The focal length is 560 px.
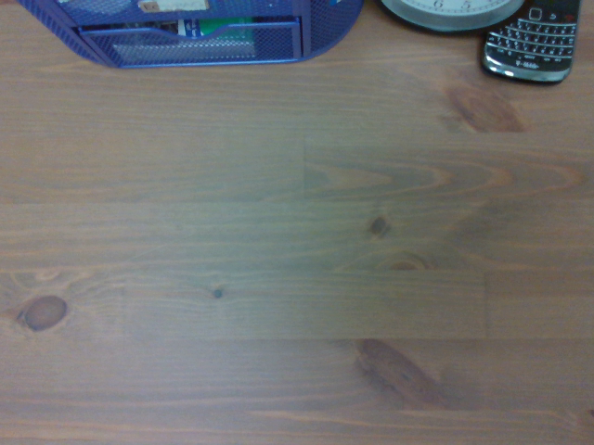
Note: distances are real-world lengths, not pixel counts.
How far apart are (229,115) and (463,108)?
0.556ft

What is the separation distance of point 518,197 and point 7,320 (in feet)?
1.20

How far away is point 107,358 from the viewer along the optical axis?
393 mm

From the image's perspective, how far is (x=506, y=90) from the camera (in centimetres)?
40.8

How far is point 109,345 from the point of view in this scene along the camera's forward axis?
0.39 metres

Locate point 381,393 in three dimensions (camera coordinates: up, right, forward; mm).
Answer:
(-121, 57, 388)

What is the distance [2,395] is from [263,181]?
9.20 inches

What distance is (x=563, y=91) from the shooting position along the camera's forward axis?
15.95 inches

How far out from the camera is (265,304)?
39.5 cm

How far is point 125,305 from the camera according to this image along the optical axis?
39.7 cm

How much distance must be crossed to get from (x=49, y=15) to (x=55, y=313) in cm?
19.9

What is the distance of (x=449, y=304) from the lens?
392mm

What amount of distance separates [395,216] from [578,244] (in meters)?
0.13

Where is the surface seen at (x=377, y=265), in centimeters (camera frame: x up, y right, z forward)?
(-3.4, 5.6, 39.6)

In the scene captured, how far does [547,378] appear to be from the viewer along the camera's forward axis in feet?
1.27

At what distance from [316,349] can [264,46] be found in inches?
8.62

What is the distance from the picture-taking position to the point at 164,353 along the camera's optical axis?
1.290 feet

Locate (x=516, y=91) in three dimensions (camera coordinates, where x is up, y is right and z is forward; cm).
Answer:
(9.1, 15.7, 40.8)
